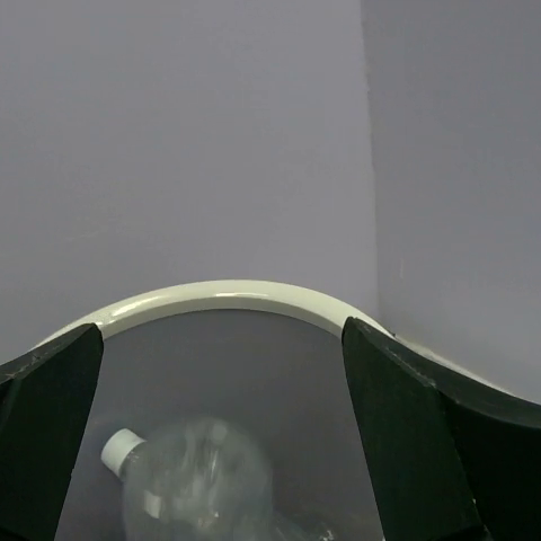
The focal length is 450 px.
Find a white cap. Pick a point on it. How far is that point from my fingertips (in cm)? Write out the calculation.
Where the fingertips would meet: pixel (220, 331), depth ≈ 14.9 cm
White cap: pixel (115, 451), depth ≈ 32.4 cm
Ahead = object depth - fingertip depth = 32.4 - 14.9 = 17.5 cm
Right of the fingertips ≈ -8.3 cm
Down from the fingertips ≈ 11.1 cm
Straight-line distance = √(ahead² + right² + down²) = √(17.5² + (-8.3)² + 11.1²) = 22.3 cm
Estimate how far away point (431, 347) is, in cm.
61.3
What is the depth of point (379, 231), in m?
0.60
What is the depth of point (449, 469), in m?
0.08
